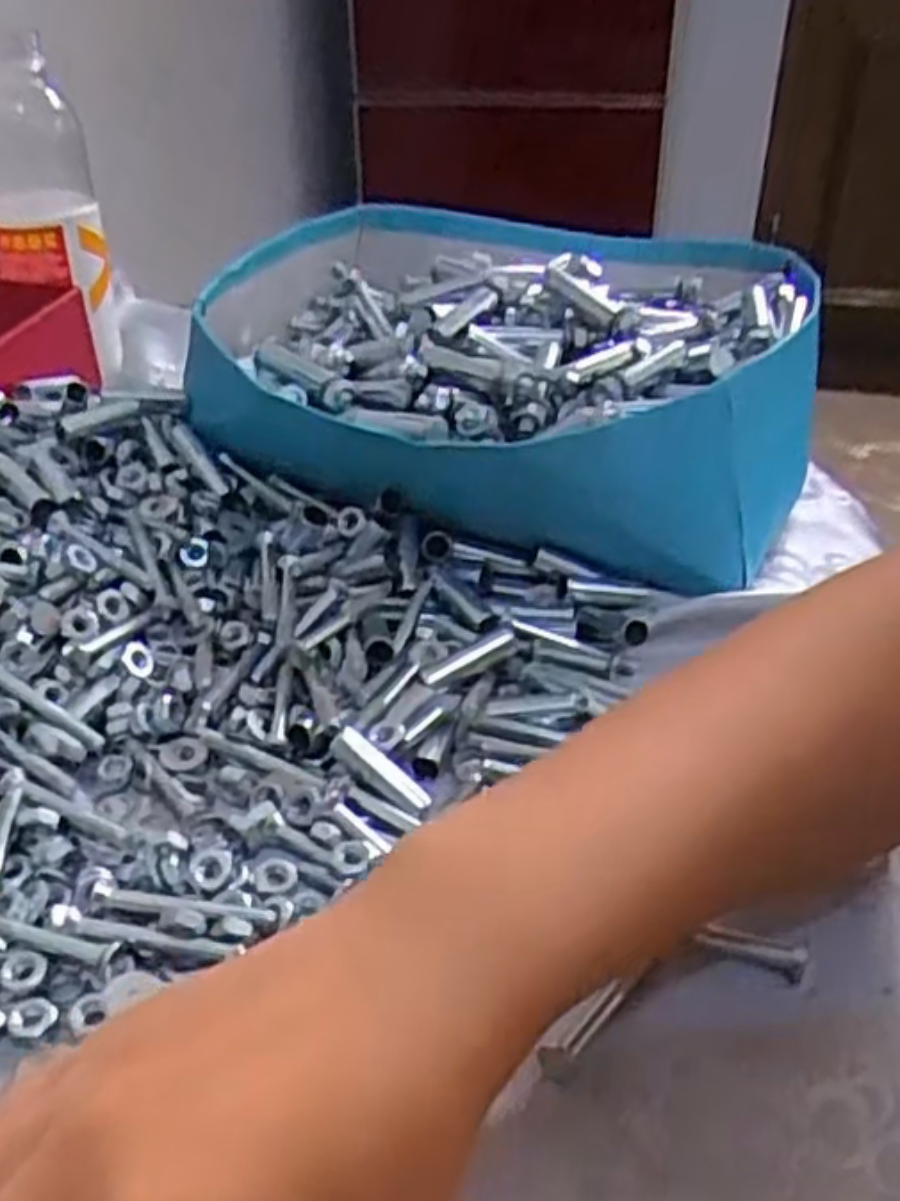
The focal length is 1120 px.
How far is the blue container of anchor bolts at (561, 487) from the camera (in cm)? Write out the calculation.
Opposite edges: (185, 361), (810, 426)
True span ≈ 30.7 cm
Apparent span = √((810 − 185)² + (426 − 361)²) = 628 px
Distance from the camera = focal length × true span / apparent span = 1120 × 30.7 / 628 = 54.8 cm
